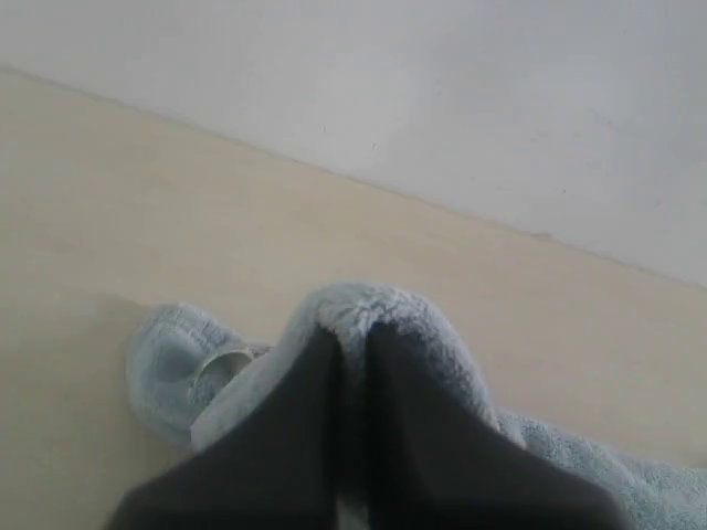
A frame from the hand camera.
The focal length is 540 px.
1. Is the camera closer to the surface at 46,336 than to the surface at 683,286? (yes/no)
Yes
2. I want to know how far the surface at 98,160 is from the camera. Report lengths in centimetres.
50 cm
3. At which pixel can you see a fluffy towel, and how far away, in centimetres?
381,315, 12 cm
